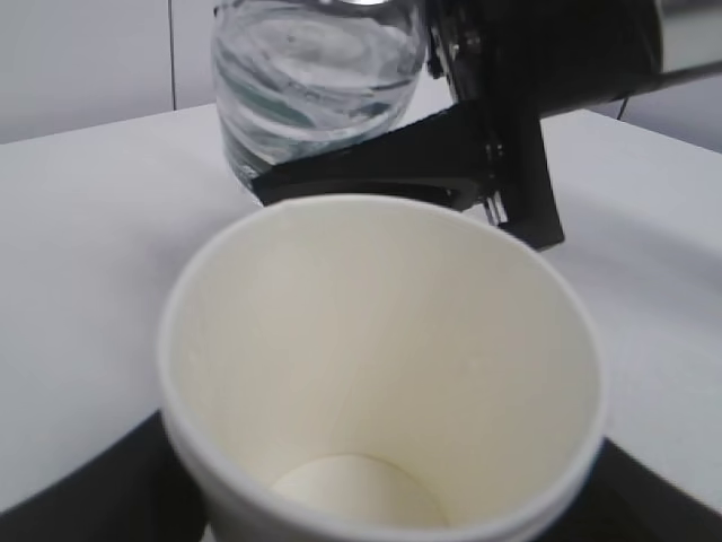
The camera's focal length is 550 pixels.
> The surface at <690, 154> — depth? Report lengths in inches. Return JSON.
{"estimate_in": 21.6}
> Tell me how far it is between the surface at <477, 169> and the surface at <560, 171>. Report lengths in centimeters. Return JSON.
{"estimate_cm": 30.3}
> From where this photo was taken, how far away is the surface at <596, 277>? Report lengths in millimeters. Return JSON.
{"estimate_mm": 313}
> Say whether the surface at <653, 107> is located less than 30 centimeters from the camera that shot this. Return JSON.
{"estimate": false}
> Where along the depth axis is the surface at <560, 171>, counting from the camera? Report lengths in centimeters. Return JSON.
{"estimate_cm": 45.1}
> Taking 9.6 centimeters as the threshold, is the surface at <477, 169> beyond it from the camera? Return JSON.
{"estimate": true}
